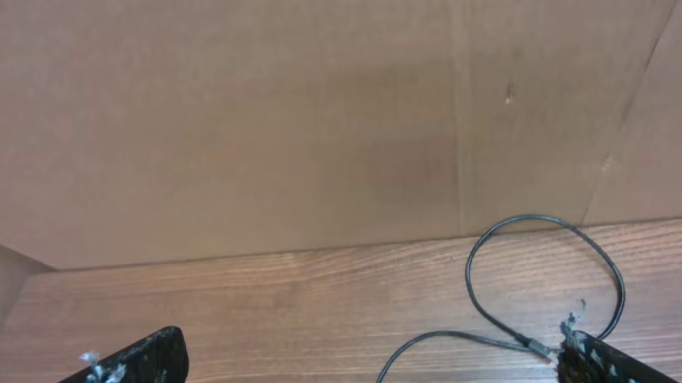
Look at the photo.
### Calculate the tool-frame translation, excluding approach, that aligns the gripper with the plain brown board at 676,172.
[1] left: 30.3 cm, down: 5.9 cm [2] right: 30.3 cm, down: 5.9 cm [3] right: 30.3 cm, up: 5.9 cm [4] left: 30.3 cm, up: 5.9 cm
2

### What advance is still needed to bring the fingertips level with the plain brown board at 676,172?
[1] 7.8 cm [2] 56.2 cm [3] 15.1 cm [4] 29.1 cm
4

